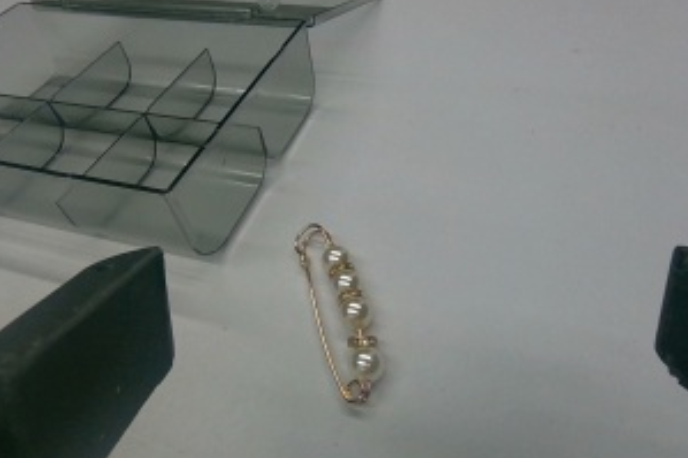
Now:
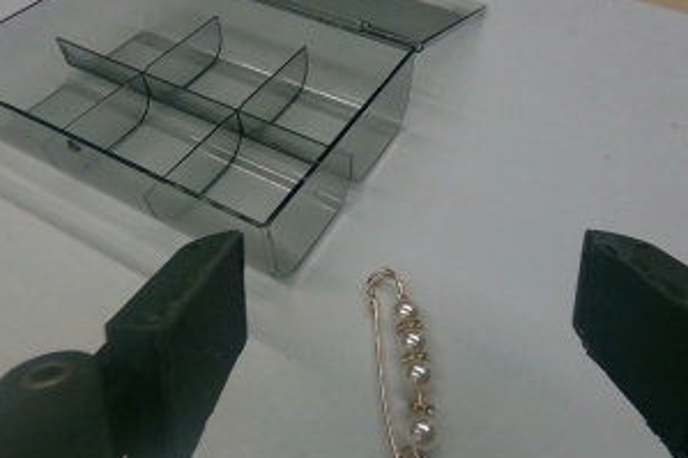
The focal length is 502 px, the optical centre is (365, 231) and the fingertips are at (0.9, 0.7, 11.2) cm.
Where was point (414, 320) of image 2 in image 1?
[344, 263]
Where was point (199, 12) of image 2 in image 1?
[103, 44]
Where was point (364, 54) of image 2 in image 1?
[261, 43]
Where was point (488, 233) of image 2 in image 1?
[411, 176]
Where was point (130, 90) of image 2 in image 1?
[41, 124]
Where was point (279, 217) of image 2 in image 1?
[182, 182]
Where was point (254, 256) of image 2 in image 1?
[169, 234]
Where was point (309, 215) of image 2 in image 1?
[228, 193]
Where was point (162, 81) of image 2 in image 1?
[69, 105]
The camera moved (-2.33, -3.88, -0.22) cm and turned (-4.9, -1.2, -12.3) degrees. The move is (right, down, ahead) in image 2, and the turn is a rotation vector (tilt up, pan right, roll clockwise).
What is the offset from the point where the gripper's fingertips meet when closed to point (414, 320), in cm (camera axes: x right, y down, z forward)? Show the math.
Match in image 1: (344, 263)
Lens distortion: small
Without the rotation = (344, 263) rotated by (4.9, 1.2, 12.3) degrees = (353, 216)
Disparity in y = 216 - 320 = -104 px
Pixels from centre = 216 - 231 = -15 px
Depth = (focal length × move down - pixels from centre × move ahead) / disparity = (502 × (-3.88) - (-15) × (-0.22)) / (-104) = (-1947.76 - 3.3) / (-104) = -1951.06 / (-104) = 18.8 cm
Right of the camera = (x - centre x) × depth / focal length = (414 - 365) × 18.8 / 502 = 1.8 cm
Down from the camera = (y - centre y) × depth / focal length = (320 - 231) × 18.8 / 502 = 3.3 cm
Offset = (right, down, depth) - fingertips = (1.8, 3.3, 18.8) - (0.9, 0.7, 11.2) = (0.9, 2.6, 7.6) cm
Between the fingers? no
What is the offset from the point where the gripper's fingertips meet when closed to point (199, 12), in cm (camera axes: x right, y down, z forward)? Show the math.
Match in image 1: (103, 44)
Lens distortion: small
Without the rotation = (103, 44) rotated by (4.9, 1.2, 12.3) degrees = (157, -57)
Disparity in y = -57 - 12 = -69 px
Pixels from centre = -57 - 231 = -288 px
Depth = (focal length × move down - pixels from centre × move ahead) / disparity = (502 × (-3.88) - (-288) × (-0.22)) / (-69) = (-1947.76 - 63.36) / (-69) = -2011.12 / (-69) = 29.1 cm
Right of the camera = (x - centre x) × depth / focal length = (199 - 365) × 29.1 / 502 = -9.6 cm
Down from the camera = (y - centre y) × depth / focal length = (12 - 231) × 29.1 / 502 = -12.7 cm
Offset = (right, down, depth) - fingertips = (-9.6, -12.7, 29.1) - (0.9, 0.7, 11.2) = (-10.5, -13.4, 17.9) cm
Between the fingers? no
